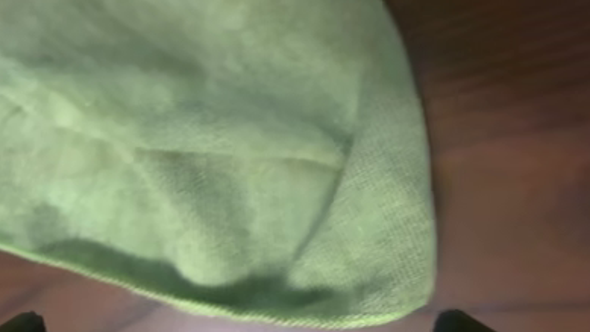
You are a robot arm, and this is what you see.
Which is closer to where the photo was taken from, the cloth at pixel (176,128) or the spot at pixel (106,308)? Answer in JSON.
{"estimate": "cloth at pixel (176,128)"}

Which is closer to where the photo was taken from, the spot at pixel (373,159) or the spot at pixel (8,120)? Answer in JSON.
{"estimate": "spot at pixel (373,159)"}

Which is closer to where the photo was taken from, the spot at pixel (354,323) or the spot at pixel (287,56)? Answer in JSON.
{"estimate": "spot at pixel (354,323)"}

The spot at pixel (188,132) — depth in millimeters? Answer in JSON.
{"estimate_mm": 201}

